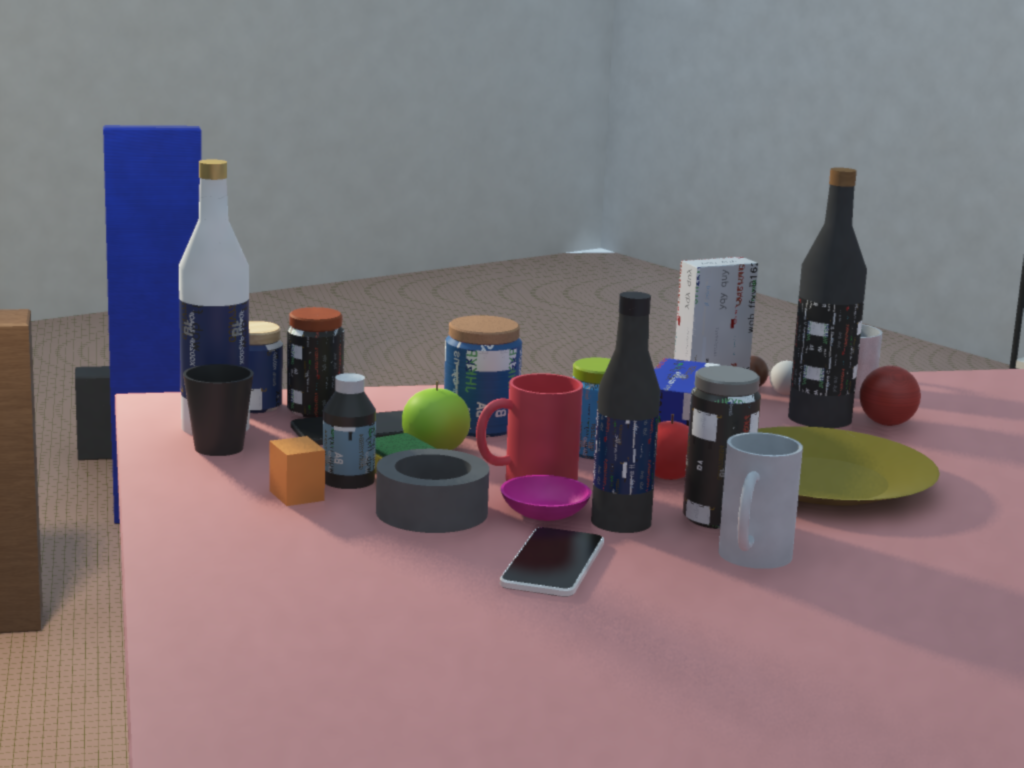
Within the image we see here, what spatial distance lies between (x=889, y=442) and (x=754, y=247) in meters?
4.305

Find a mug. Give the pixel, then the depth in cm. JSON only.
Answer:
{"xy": [538, 426], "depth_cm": 174.4}

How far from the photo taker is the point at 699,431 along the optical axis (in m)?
1.661

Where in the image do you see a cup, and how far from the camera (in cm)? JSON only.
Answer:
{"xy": [218, 407], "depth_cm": 180.9}

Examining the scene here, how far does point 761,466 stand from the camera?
1.562m

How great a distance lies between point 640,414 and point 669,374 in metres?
0.295

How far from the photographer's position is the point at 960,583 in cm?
157.4

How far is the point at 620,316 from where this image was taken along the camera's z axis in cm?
162.6

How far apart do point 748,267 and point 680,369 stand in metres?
0.191

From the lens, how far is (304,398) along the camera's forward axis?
196.3 cm

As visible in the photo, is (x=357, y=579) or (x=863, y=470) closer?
(x=357, y=579)

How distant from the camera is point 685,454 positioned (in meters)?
1.788

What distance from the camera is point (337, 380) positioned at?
68.36 inches

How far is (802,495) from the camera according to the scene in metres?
1.717

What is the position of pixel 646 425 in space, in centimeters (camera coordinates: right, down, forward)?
(12.9, 4.0, 163.7)

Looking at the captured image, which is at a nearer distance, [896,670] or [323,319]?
[896,670]

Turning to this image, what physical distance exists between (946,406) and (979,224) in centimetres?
341.1

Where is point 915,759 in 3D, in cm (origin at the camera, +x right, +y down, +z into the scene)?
(29.5, 27.5, 124.9)

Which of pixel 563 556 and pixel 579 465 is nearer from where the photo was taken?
pixel 563 556
